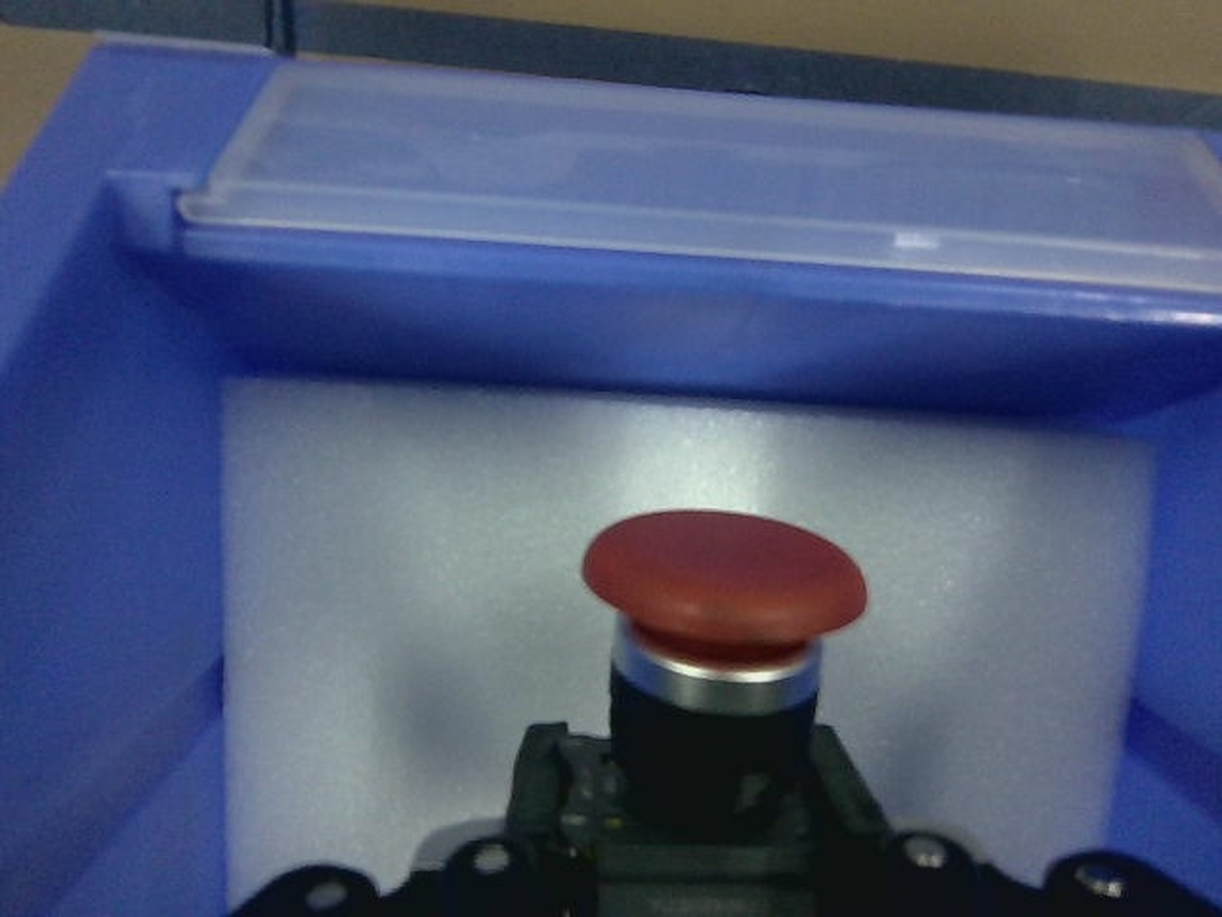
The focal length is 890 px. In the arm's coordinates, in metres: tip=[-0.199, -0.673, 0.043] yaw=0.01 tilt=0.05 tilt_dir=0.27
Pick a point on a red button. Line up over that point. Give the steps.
Red button: pixel (718, 587)
Where the gripper would land: (680, 778)
Offset right in the picture: about 0.002 m
Offset up in the picture: about 0.043 m
Picture right, in the arm's axes = (cos(yaw), sin(yaw)) = (cos(0.01), sin(0.01)) = (1.000, 0.010)
Picture up, in the arm's axes = (-sin(yaw), cos(yaw)) = (-0.010, 1.000)
Move = offset right * picture right + offset up * picture up = 0.002 * (1.000, 0.010) + 0.043 * (-0.010, 1.000) = (0.002, 0.043) m
Target = tip + move = (-0.199, -0.673) + (0.002, 0.043) = (-0.197, -0.630) m
Distance to move = sqrt(0.002^2 + 0.043^2) = 0.043 m
Lined up already (within 0.02 m)? 0.043 >= 0.02, so no
